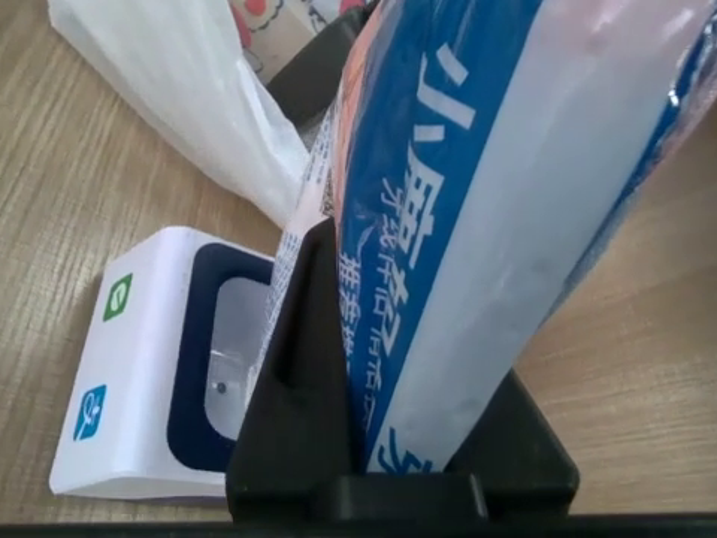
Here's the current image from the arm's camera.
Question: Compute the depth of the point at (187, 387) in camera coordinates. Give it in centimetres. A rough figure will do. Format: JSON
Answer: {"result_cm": 15}

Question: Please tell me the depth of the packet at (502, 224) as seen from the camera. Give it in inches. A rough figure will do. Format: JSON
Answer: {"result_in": 2}

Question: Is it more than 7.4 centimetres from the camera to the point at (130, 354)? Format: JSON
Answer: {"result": true}

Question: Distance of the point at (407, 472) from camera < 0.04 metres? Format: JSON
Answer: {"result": false}

